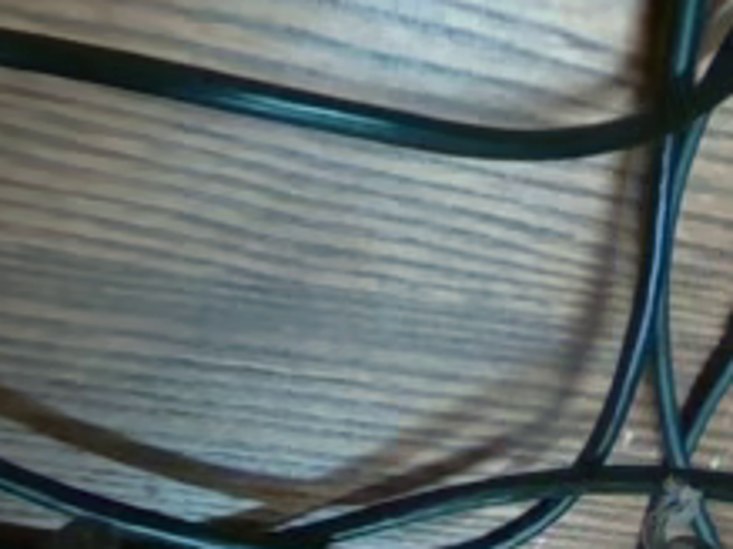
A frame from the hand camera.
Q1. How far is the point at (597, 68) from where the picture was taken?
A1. It's 196 millimetres away.

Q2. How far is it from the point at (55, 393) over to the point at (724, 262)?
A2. 128 millimetres

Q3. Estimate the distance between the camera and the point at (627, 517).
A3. Depth: 222 millimetres.

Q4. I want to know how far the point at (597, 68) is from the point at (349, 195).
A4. I'd say 51 millimetres.

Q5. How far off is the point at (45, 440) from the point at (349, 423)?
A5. Straight line: 55 millimetres.

